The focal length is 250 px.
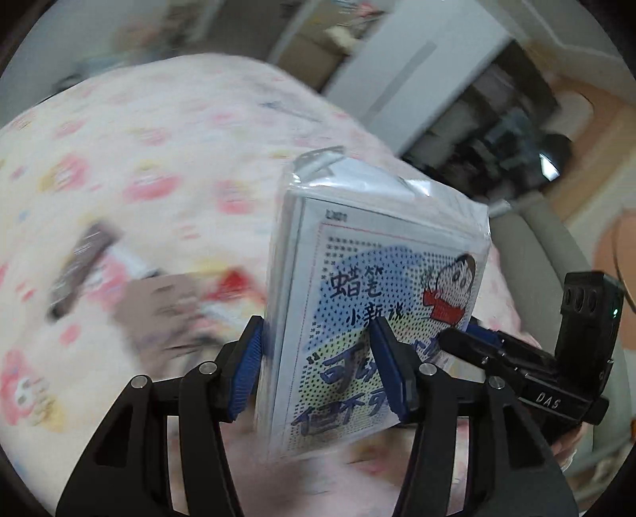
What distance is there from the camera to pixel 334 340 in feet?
0.358

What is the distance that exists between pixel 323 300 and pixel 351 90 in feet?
6.015

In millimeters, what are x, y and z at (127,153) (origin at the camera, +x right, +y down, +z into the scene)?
(-329, -187, 304)

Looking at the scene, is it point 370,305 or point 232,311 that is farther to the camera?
point 232,311

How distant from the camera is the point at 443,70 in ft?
3.756

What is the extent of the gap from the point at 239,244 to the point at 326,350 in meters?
0.301

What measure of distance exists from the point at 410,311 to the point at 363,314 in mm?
35

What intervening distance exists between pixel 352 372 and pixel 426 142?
1978 millimetres

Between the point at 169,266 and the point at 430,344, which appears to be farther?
the point at 169,266

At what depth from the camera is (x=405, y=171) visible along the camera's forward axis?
105.4 cm

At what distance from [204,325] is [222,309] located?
0.033m

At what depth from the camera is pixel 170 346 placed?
235mm

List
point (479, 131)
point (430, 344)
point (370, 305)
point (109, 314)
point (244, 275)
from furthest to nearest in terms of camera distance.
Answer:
point (479, 131) > point (244, 275) > point (109, 314) > point (430, 344) > point (370, 305)

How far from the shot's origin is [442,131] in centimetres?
151.2

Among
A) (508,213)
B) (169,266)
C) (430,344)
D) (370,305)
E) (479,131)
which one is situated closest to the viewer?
(370,305)

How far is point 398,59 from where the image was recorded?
1.183 metres

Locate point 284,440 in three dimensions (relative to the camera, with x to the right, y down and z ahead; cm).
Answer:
(-1.8, 10.6, 11.5)

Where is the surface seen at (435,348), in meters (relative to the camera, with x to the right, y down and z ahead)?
(0.088, 0.065, 0.155)

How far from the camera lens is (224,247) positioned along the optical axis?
0.354 metres

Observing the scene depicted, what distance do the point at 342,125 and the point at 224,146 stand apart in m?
0.651

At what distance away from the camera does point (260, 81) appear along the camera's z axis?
775 millimetres

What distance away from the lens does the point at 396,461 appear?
29.1 centimetres
